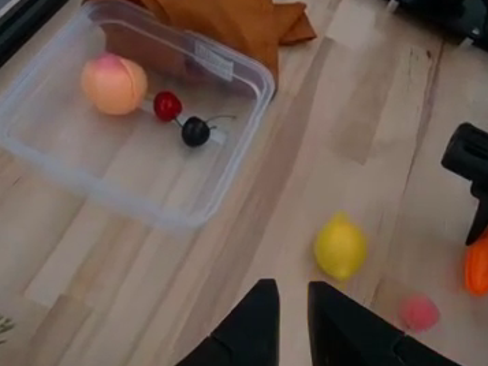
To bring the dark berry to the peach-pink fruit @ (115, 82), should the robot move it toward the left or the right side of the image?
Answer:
left
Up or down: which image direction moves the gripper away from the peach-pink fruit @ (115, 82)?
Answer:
down
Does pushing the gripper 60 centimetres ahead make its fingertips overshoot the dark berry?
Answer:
yes
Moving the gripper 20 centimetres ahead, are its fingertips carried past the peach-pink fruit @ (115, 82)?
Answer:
no
